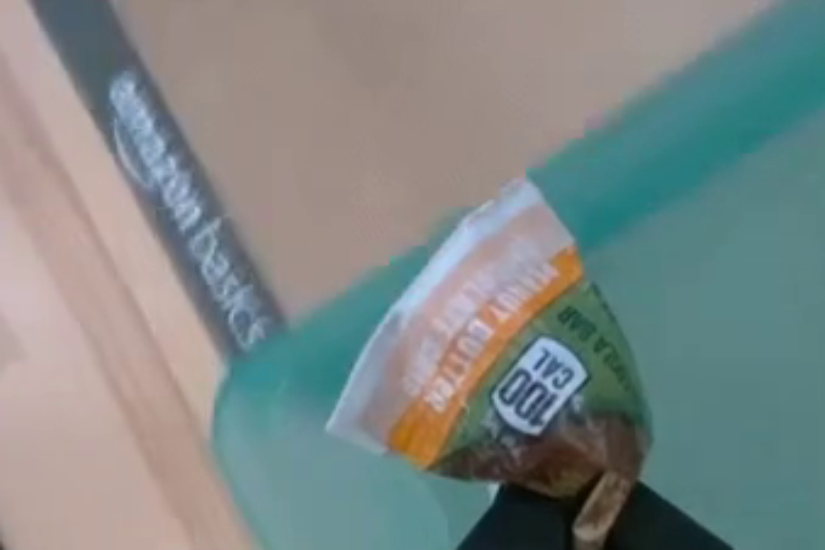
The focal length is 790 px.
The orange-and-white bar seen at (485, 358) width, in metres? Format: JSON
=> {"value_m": 0.032}
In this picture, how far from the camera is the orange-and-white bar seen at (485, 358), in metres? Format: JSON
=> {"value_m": 0.089}
